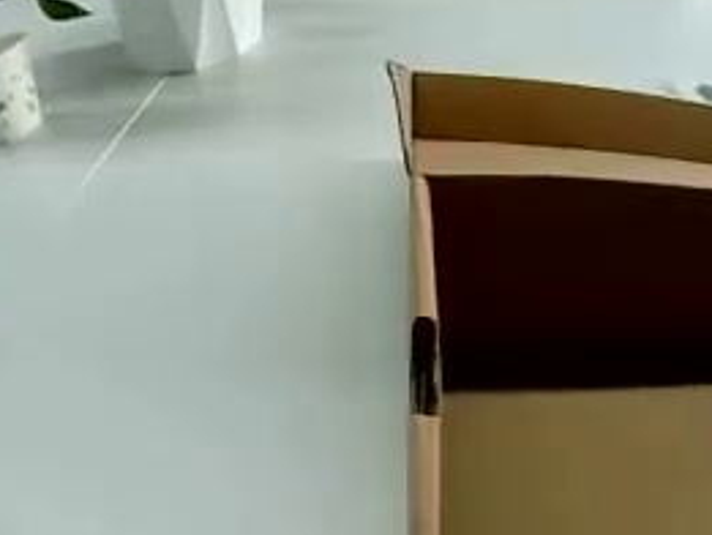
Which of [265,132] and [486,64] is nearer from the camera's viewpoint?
[265,132]

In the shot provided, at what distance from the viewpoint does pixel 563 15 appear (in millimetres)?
586

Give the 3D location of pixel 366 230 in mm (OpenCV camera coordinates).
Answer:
(6, -20, 315)

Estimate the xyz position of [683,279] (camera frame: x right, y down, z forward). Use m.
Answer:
(0.127, 0.003, 0.198)

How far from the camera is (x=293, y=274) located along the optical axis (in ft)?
0.970

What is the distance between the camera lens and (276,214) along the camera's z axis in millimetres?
333

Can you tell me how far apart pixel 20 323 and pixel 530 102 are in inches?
12.50

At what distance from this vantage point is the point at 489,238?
0.643 feet

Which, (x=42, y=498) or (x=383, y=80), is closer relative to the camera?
(x=42, y=498)

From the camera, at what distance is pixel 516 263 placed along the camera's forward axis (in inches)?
7.93

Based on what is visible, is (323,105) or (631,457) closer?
(631,457)

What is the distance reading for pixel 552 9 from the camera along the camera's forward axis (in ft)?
1.976

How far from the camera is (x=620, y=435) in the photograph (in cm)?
20.2

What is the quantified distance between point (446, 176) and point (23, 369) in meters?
0.233

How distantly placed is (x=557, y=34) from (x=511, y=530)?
51.6cm

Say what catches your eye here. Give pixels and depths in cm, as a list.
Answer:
- open brown cardboard shoe box (707, 397): 20.9 cm
- glossy white round table (1, 427): 23.7 cm

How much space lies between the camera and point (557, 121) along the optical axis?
31.5 cm

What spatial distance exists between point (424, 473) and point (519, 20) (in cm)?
57.4
